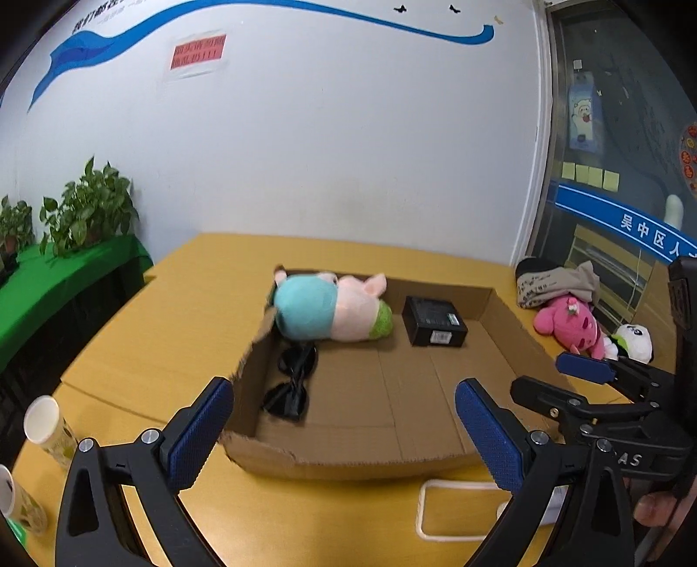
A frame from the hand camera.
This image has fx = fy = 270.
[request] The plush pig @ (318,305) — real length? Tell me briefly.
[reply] I'd say 7.1 inches.
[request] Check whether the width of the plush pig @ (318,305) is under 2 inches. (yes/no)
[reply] No.
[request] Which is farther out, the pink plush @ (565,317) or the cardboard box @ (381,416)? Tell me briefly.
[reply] The farther one is the pink plush.
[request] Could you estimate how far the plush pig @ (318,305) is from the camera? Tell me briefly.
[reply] Around 15.3 inches.
